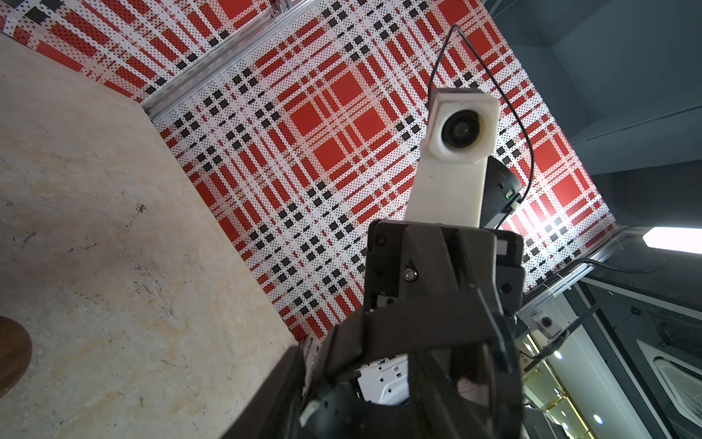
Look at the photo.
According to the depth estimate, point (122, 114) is 532 millimetres from the camera.
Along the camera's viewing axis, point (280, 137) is 716 millimetres out.
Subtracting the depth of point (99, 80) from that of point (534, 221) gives 169 millimetres.
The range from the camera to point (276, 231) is 722 millimetres.
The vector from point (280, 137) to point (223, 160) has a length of 177 millimetres.
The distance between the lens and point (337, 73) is 714 millimetres.
